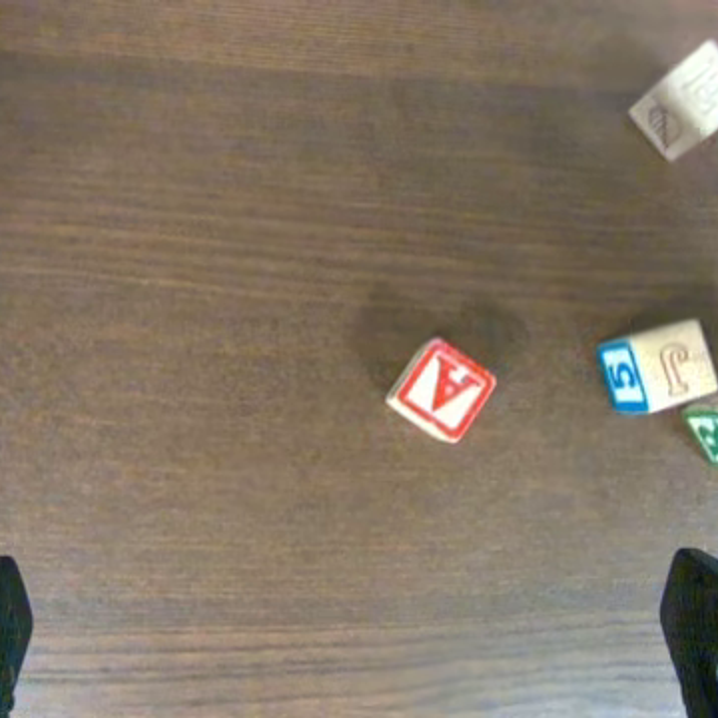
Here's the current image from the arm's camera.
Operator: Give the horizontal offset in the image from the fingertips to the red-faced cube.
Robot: Should be 0.03 metres to the right.
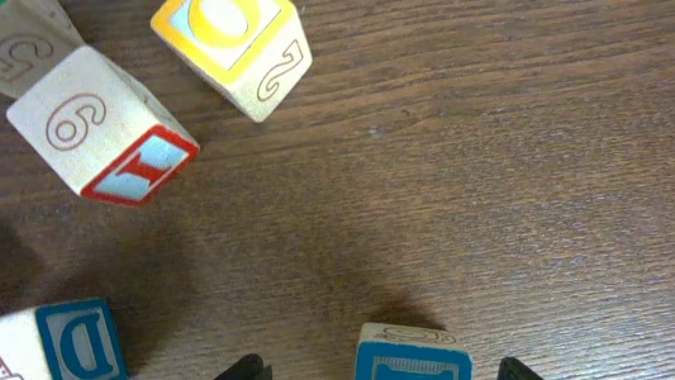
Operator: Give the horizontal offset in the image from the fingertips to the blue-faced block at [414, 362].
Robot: Should be 0.01 metres to the right.
